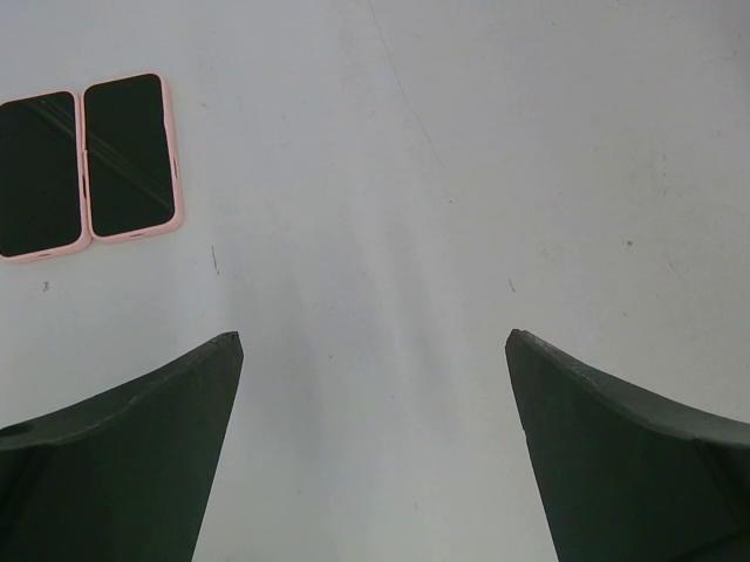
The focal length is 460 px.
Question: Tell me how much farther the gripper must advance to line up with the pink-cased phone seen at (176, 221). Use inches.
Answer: About 7.8 in.

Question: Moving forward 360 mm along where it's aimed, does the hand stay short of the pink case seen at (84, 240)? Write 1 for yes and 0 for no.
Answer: 0

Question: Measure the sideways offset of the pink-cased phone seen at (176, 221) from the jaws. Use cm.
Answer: From here, 16.4 cm to the left.

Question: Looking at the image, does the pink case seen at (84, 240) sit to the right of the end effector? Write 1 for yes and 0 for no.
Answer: 0

